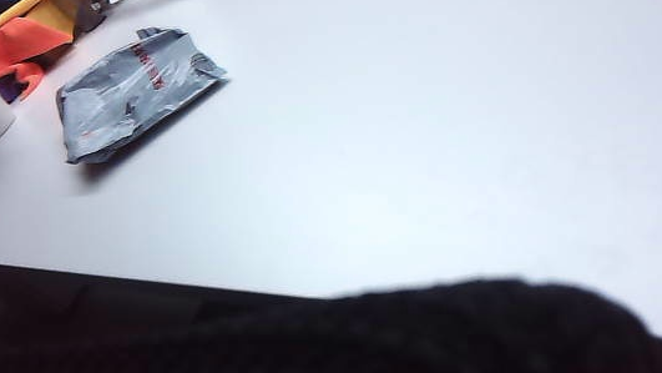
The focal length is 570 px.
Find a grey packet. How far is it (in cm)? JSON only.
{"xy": [136, 91], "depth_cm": 77.2}
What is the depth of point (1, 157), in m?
1.035
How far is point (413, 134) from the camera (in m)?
0.470
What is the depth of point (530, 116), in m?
0.415
